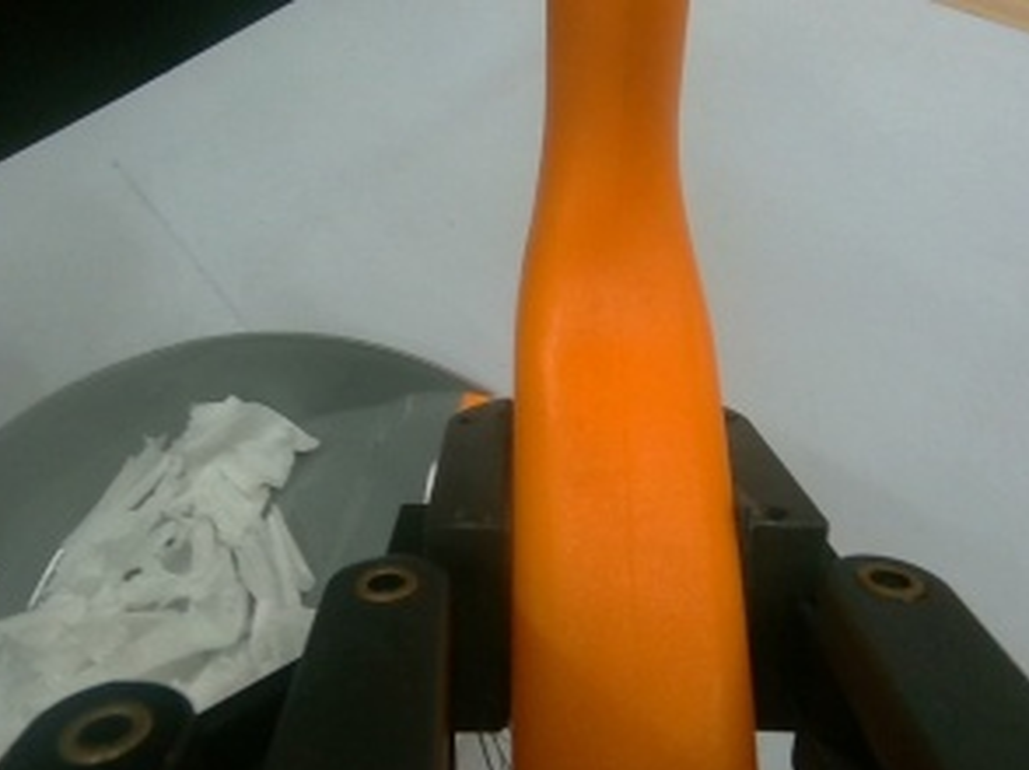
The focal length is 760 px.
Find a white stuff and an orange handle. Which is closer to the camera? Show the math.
White stuff: at (166, 603), depth ≈ 21.7 cm
Orange handle: at (635, 750), depth ≈ 6.9 cm
Compare the depths: 6.9 < 21.7
Closer to the camera: orange handle
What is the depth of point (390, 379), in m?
0.25
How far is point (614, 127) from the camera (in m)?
0.09
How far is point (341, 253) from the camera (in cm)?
28.9
